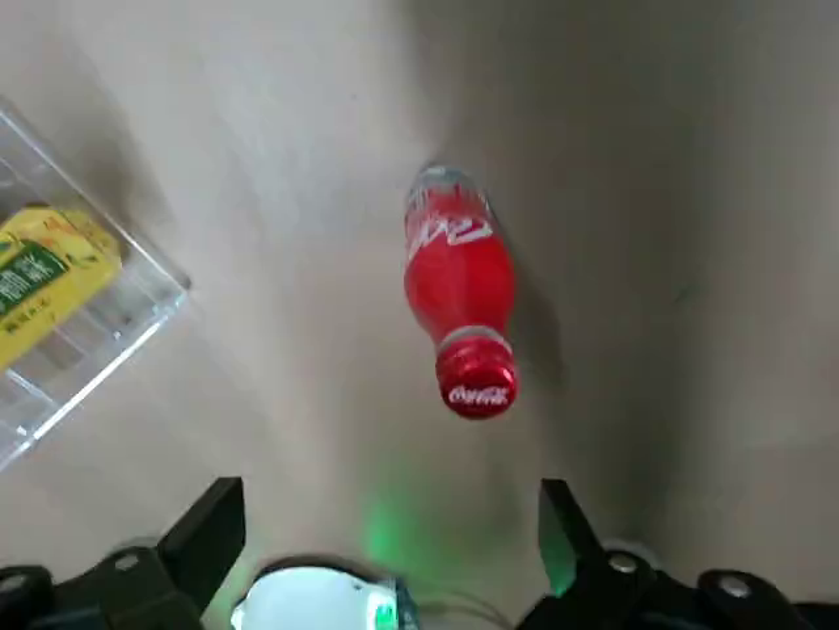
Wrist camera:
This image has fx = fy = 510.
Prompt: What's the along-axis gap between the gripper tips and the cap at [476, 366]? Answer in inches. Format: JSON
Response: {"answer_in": 0.9}

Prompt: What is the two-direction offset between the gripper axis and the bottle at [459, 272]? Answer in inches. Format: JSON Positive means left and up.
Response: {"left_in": -0.9, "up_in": 2.5}

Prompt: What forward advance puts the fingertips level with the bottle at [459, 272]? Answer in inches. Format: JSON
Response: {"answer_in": 2.7}

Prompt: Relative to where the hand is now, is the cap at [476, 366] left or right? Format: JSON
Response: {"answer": "right"}

